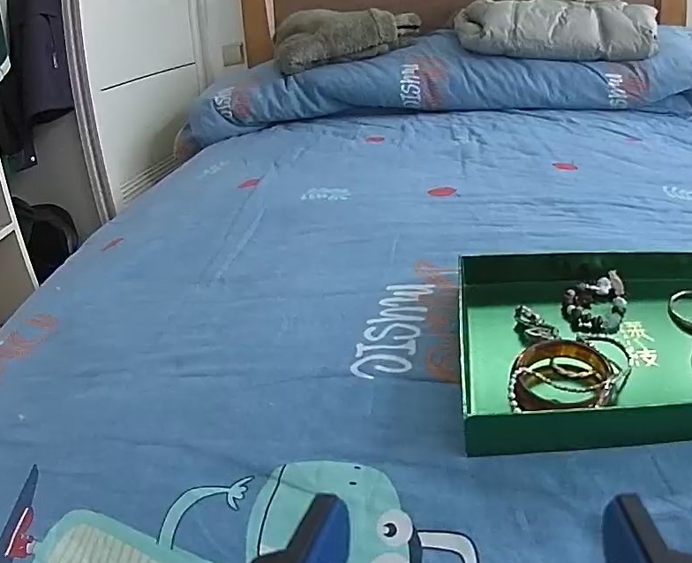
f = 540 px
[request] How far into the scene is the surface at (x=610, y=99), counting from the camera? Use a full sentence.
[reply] The surface at (x=610, y=99) is at a depth of 49.3in.
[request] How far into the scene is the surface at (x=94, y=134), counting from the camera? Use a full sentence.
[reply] The surface at (x=94, y=134) is at a depth of 55.7in.
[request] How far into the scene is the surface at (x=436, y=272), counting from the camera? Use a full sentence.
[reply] The surface at (x=436, y=272) is at a depth of 21.4in.
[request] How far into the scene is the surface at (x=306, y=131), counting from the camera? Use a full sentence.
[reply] The surface at (x=306, y=131) is at a depth of 53.4in.
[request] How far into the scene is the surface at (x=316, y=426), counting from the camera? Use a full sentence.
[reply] The surface at (x=316, y=426) is at a depth of 14.8in.
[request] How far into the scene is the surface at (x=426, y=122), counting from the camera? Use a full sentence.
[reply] The surface at (x=426, y=122) is at a depth of 50.4in.
